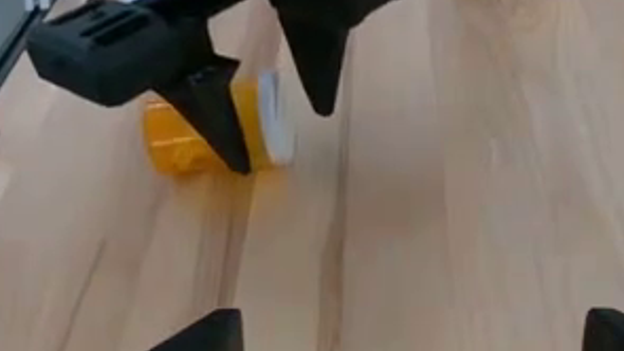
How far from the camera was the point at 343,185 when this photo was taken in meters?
0.337

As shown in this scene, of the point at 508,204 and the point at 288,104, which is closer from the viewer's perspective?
the point at 508,204

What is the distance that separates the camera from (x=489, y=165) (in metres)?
0.330

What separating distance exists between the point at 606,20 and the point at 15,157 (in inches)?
13.90

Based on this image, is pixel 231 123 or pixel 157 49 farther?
pixel 231 123

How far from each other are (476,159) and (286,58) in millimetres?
149

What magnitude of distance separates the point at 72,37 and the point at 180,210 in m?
0.122

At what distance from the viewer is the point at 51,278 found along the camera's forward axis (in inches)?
12.77

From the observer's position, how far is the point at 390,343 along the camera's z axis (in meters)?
0.266

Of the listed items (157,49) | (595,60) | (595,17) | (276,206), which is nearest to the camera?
(157,49)

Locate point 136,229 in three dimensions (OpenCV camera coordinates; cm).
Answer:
(-8.6, 2.7, 33.9)

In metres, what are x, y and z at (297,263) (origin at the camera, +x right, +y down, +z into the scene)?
(-0.006, 0.039, 0.305)

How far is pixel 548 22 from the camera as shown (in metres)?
0.411

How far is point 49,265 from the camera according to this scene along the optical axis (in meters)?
0.331

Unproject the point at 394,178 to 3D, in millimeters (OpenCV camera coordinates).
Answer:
(41, 2, 335)

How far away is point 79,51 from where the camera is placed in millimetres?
236

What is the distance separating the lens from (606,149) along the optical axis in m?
0.325

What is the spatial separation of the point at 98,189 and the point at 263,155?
3.58 inches

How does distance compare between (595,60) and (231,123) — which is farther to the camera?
(595,60)

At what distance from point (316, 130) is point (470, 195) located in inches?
3.80

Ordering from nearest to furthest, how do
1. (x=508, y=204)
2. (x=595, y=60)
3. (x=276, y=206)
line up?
(x=508, y=204) < (x=276, y=206) < (x=595, y=60)

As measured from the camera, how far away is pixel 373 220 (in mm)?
317

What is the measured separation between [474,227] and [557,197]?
0.041 metres
